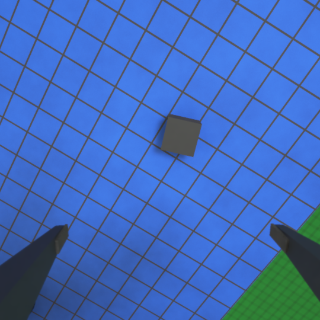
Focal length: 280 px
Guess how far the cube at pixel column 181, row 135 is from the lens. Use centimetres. 28.6 cm
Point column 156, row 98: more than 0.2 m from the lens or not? Yes
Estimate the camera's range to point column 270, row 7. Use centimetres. 28.4 cm
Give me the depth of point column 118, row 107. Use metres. 0.318 m
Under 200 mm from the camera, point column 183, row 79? No
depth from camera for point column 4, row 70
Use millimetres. 316 mm
